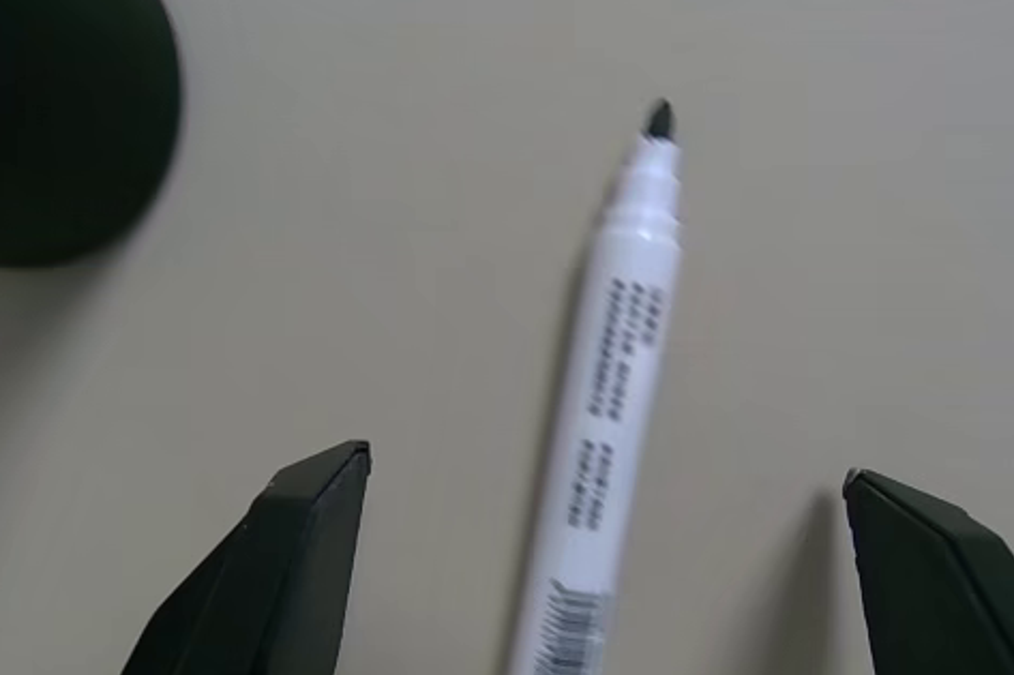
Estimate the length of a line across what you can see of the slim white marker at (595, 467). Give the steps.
Actual size ≈ 1.5 cm
Edges: (545, 457), (635, 475)
Apparent size = √((635 - 545)² + (475 - 457)²) = 92 px
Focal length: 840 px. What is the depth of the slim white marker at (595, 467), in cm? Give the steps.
Distance = focal length × actual size / apparent size = 840 × 1.5 / 92 = 13.7 cm
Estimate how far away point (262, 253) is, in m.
0.143
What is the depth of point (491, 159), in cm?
13.6
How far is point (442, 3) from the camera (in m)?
0.134
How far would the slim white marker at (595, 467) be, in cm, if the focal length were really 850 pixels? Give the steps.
Distance = focal length × actual size / apparent size = 850 × 1.5 / 92 = 13.9 cm
